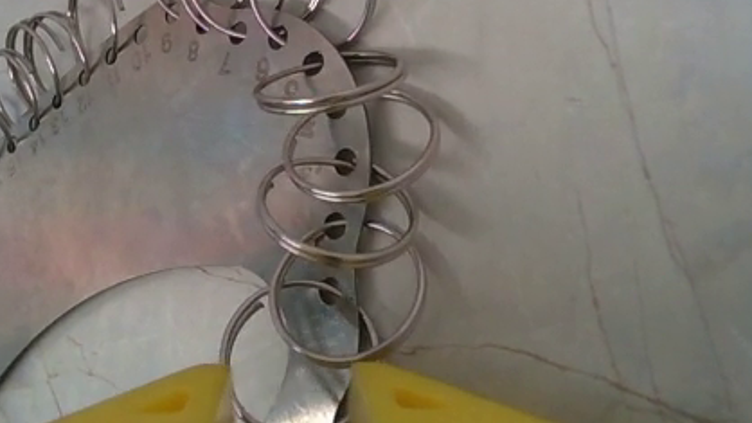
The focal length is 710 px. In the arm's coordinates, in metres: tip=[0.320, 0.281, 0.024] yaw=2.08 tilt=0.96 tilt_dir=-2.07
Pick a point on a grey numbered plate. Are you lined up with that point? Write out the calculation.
Grey numbered plate: pixel (134, 180)
Spot straight below the gripper: (343, 396)
Gap right in the picture ≈ -0.048 m
Gap up in the picture ≈ 0.039 m
Picture right, in the arm's axes = (cos(yaw), sin(yaw)) = (cos(2.08), sin(2.08)) = (-0.487, 0.873)
Picture up, in the arm's axes = (-sin(yaw), cos(yaw)) = (-0.873, -0.487)
Move = gap right · picture right + gap up · picture up = -0.048 · (-0.487, 0.873) + 0.039 · (-0.873, -0.487) = (-0.011, -0.061) m
New position = tip + move = (0.320, 0.281) + (-0.011, -0.061) = (0.309, 0.220) m
Length of the move = √((-0.011)² + (-0.061)²) = 0.062 m
Lined up (within 0.02 m)? 0.062 ≥ 0.02, so no
